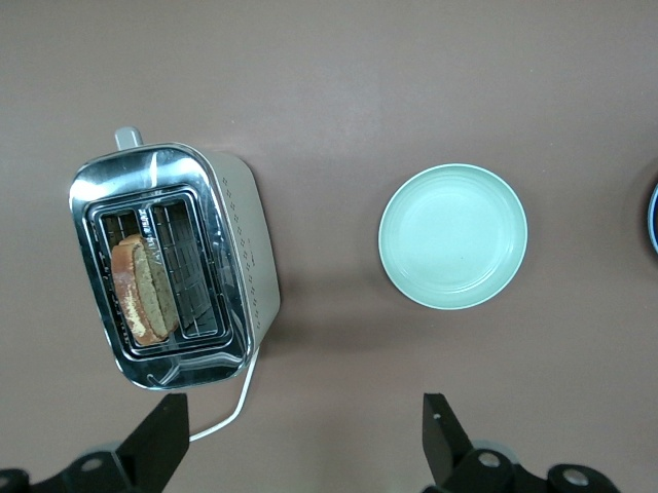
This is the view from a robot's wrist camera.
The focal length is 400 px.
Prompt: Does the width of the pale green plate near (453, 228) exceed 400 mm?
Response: No.

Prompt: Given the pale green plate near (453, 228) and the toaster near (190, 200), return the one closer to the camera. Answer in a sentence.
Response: The nearer to the camera, of the pale green plate near (453, 228) and the toaster near (190, 200), is the toaster.

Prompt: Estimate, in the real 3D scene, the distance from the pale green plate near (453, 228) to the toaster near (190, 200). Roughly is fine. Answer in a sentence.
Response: The direct distance between the pale green plate near (453, 228) and the toaster near (190, 200) works out to 35 cm.

